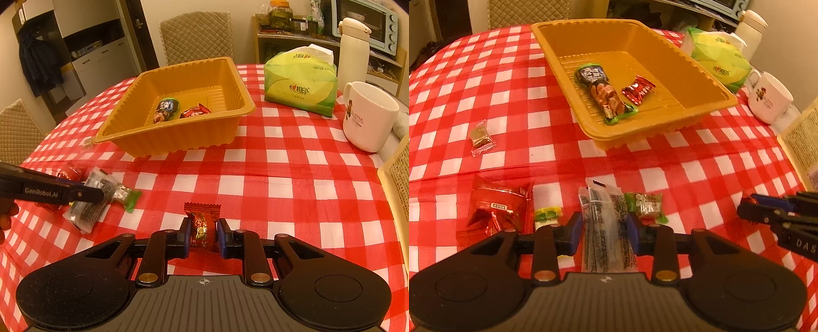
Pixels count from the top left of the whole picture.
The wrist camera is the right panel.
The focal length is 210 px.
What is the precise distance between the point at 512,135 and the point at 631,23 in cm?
31.4

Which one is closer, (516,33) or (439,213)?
(439,213)

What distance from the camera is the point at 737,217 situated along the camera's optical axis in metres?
0.212

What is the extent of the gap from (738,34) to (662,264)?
0.544 meters

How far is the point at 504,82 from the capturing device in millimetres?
269

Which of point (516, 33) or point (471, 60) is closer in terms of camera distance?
point (471, 60)

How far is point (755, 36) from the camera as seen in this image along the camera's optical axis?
0.330 m

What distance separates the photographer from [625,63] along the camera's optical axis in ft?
1.137

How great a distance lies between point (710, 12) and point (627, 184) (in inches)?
45.53

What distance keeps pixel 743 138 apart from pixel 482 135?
1.236 feet

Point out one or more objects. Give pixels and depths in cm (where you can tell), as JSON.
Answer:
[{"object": "small clear-wrapped brown cube", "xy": [481, 136]}, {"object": "green-ended candy", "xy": [646, 205], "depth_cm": 18.7}, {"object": "small red foil sweet", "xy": [638, 89], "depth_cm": 27.7}, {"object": "crumpled red foil pouch", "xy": [496, 210], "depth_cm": 14.3}, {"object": "clear printed packet", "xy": [605, 227]}, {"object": "little yellow-green packet", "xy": [548, 215], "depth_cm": 17.1}]

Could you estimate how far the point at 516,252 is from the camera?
0.082 metres

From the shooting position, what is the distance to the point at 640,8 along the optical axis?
973 millimetres

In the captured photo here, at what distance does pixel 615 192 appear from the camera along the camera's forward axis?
16.2 cm

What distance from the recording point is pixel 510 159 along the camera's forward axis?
0.201m

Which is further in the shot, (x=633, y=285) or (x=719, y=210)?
(x=719, y=210)

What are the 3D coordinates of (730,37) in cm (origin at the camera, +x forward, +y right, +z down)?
(30.4, 23.5, -25.4)

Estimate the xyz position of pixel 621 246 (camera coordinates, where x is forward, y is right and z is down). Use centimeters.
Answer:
(13.9, 0.5, 5.7)
